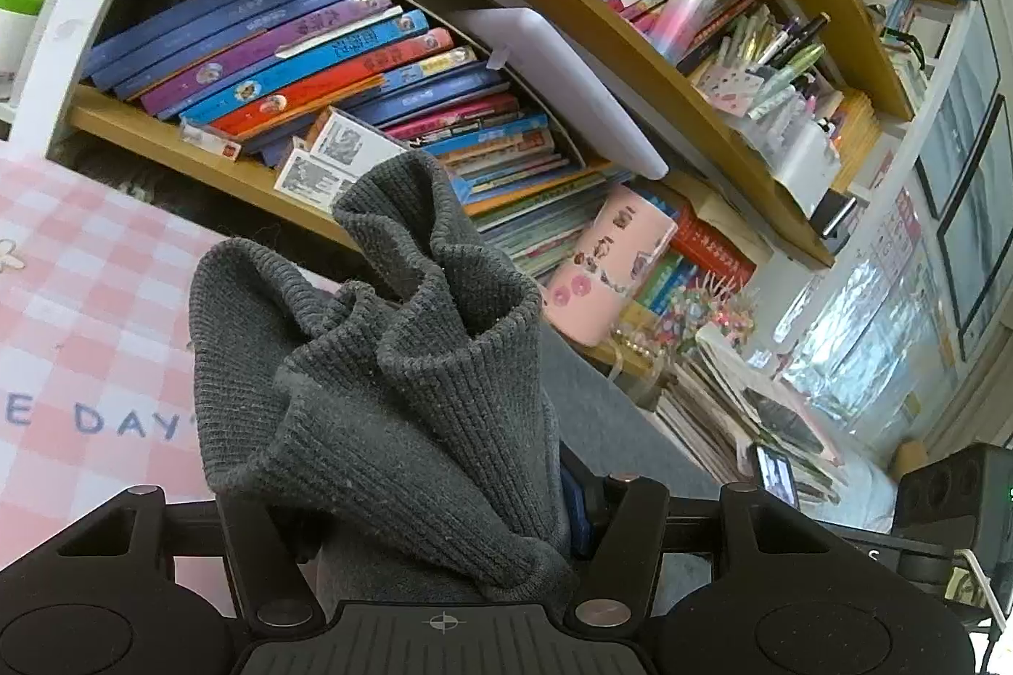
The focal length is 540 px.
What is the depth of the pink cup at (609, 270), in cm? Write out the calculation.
True span ≈ 7.6 cm
Endpoints: (576, 247), (636, 288)
Span in pixels = √((636 - 576)² + (288 - 247)²) = 73 px
Distance from the camera = focal length × true span / span in pixels = 540 × 7.6 / 73 = 56.2 cm
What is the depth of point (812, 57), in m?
0.437
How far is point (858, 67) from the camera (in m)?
0.561
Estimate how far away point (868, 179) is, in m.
0.637
